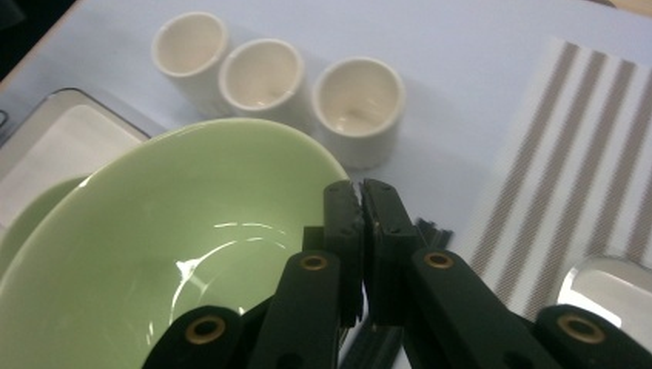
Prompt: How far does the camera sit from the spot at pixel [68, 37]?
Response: 0.380 m.

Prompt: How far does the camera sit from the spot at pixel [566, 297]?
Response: 0.232 m.

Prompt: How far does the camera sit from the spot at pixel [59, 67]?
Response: 0.367 m.

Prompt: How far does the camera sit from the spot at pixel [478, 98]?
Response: 0.289 m.

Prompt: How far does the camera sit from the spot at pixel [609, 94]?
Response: 0.274 m.

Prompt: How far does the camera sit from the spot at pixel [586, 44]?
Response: 0.290 m.

